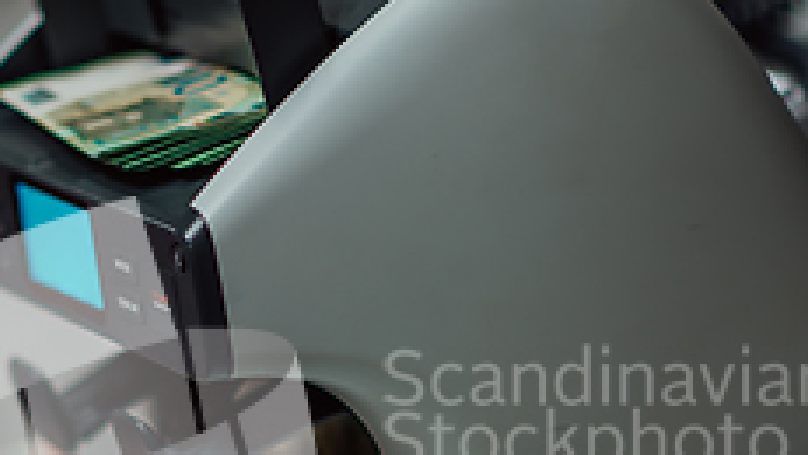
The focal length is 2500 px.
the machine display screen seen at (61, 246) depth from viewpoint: 91.6 cm
